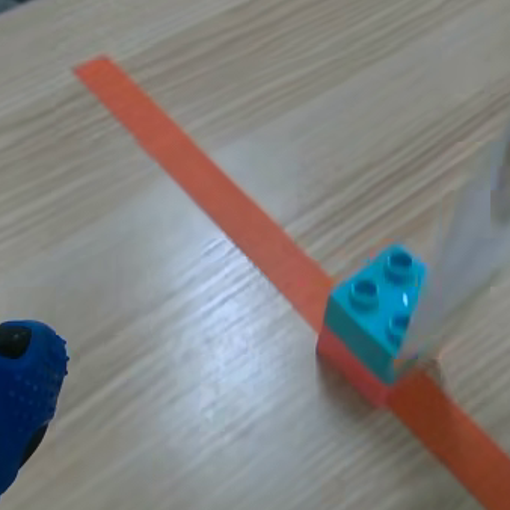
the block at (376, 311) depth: 186 mm
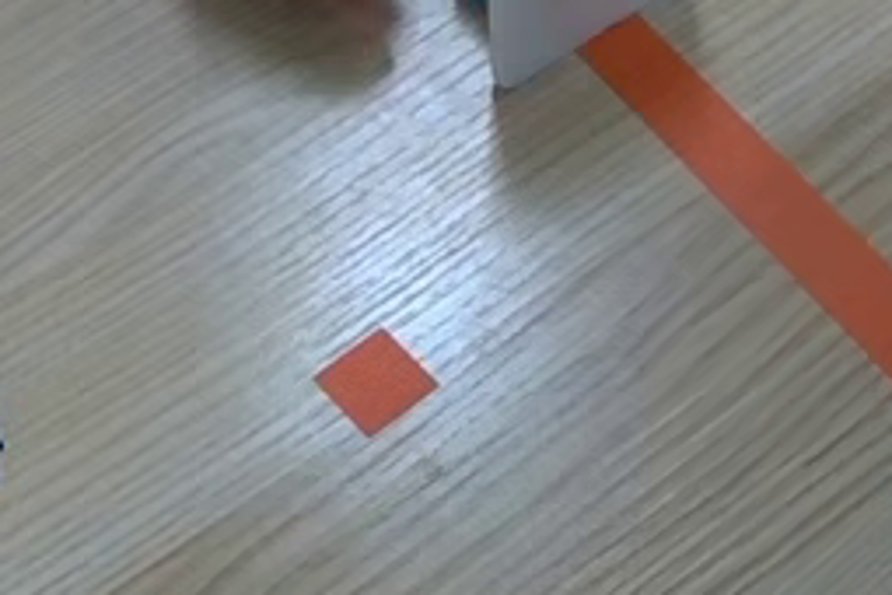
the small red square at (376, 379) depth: 309 mm
